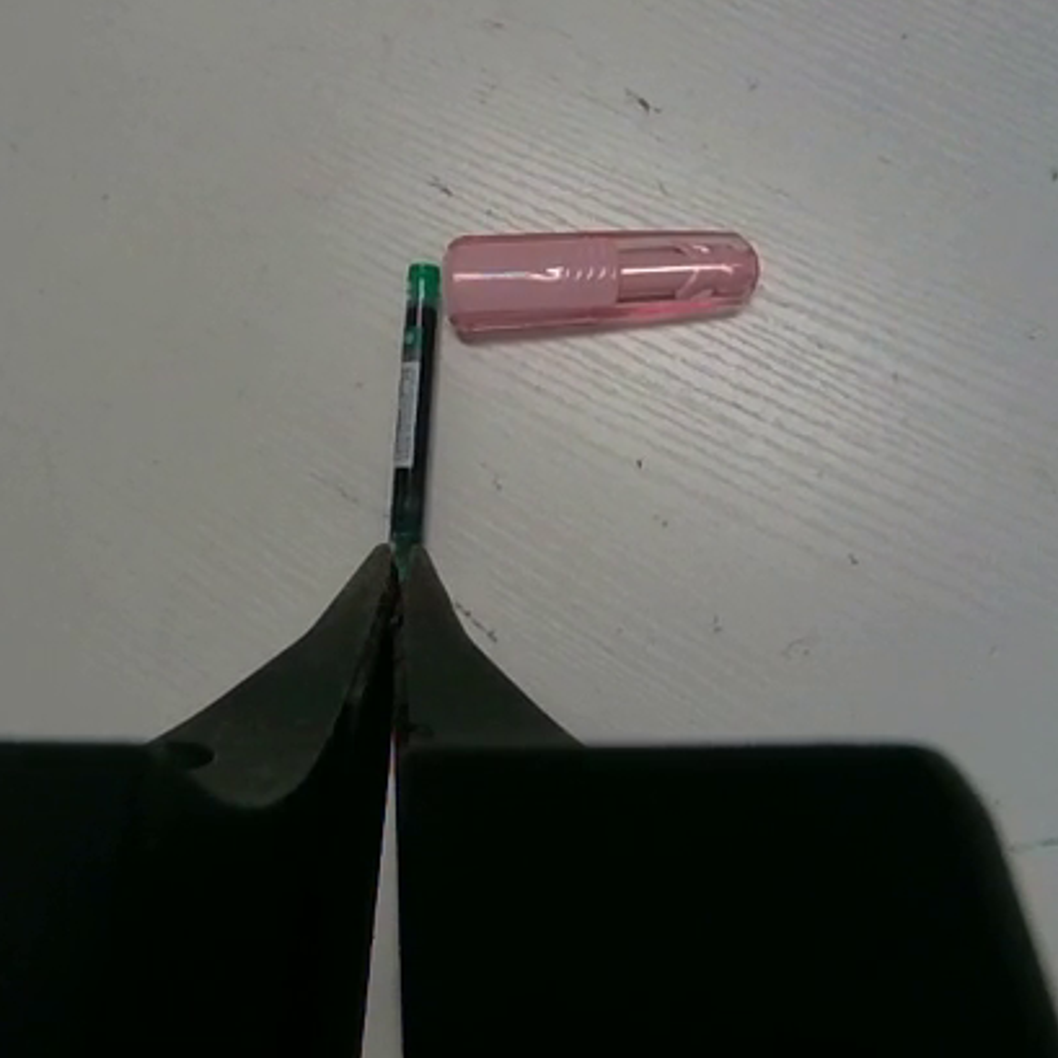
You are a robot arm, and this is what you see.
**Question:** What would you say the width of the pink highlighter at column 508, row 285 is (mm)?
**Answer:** 25 millimeters

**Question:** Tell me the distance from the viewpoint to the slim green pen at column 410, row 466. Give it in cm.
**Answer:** 28.4 centimeters

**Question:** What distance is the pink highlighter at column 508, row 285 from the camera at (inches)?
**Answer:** 11.0 inches

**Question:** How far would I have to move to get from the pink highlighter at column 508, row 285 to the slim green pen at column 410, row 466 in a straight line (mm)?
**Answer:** 57 millimeters

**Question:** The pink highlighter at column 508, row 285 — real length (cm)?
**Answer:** 8.4 centimeters

